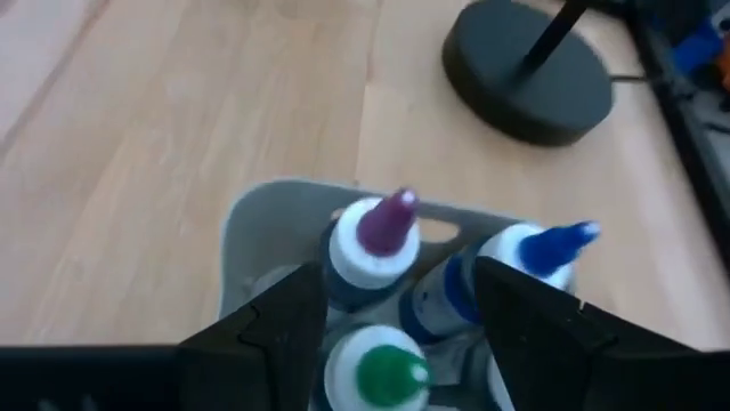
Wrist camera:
Measured from the camera, point column 395, row 163 is 10.1 inches away.
The distance of point column 395, row 163 from point column 439, row 276 is about 4.6 inches.
The camera is separated from point column 602, row 239 by 10.7 inches.
Comparing how far point column 118, row 93 and point column 439, row 276 are from the camera, the nearer is point column 439, row 276.
Point column 462, row 160 lies at a distance from point column 118, row 93 of about 9.2 inches.
